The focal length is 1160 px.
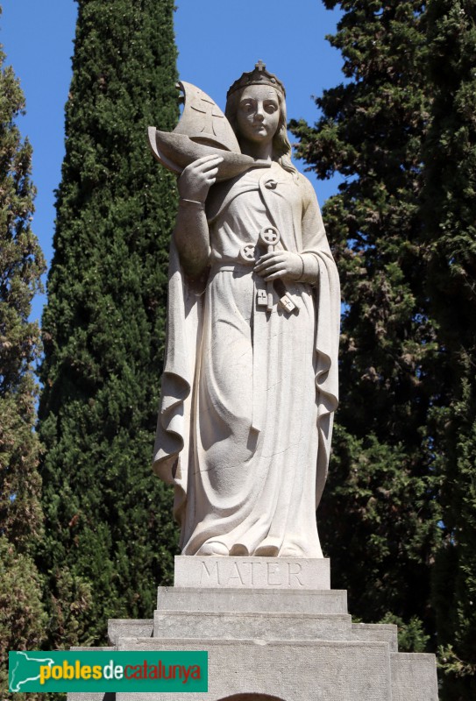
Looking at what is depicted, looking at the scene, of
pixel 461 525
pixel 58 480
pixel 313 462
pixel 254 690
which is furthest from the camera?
pixel 58 480

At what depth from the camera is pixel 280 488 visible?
793 centimetres

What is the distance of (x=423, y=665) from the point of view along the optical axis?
7285 mm

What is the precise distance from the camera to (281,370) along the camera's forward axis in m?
8.12

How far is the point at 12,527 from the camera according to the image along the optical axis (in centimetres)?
1595

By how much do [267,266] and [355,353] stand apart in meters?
10.8

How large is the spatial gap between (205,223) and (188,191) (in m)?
0.25

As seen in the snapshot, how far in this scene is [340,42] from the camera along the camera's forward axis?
20.7 metres

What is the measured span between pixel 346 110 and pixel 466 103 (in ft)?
18.8

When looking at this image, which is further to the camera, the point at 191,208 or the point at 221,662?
the point at 191,208

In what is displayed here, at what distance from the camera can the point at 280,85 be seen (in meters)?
8.84

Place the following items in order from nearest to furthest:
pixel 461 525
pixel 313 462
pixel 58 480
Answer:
1. pixel 313 462
2. pixel 461 525
3. pixel 58 480

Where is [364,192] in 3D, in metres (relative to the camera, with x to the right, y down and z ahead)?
(2.19, -2.75, 20.06)

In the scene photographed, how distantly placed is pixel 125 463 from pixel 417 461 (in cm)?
457

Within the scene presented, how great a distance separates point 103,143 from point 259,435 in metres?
11.7

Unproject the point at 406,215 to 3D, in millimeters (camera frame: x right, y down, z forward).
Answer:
(2805, -2257, 19250)

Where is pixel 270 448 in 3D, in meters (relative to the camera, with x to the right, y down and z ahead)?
(0.22, 0.67, 7.95)

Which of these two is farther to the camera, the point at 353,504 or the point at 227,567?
the point at 353,504

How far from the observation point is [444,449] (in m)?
16.0

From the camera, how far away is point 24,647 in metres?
15.1

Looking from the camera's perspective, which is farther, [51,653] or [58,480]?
[58,480]

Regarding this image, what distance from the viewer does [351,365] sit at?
62.2 ft

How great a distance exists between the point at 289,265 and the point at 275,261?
104 mm
